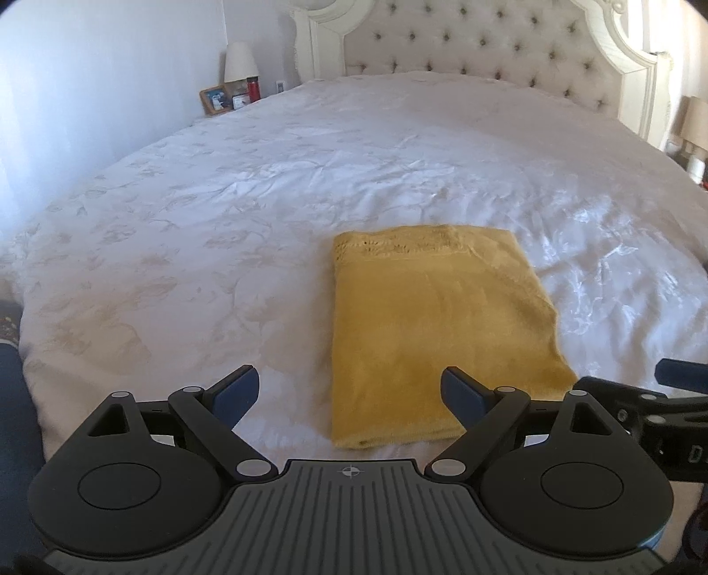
In this image, the red bottle near (x=253, y=89) is behind the white bedspread near (x=221, y=220) by roughly 0.922 m.
From the lens, the tufted headboard near (x=478, y=40) is about 0.987 m away.
Looking through the camera, the mustard-yellow garment near (x=437, y=327) is about 0.261 m away.
The camera is separated from point (x=109, y=133) by 1.061 m.
From the lens, the lamp near (x=241, y=61) is about 1.384 m away.
From where the picture was taken, point (x=562, y=335) is about 0.273 m away.
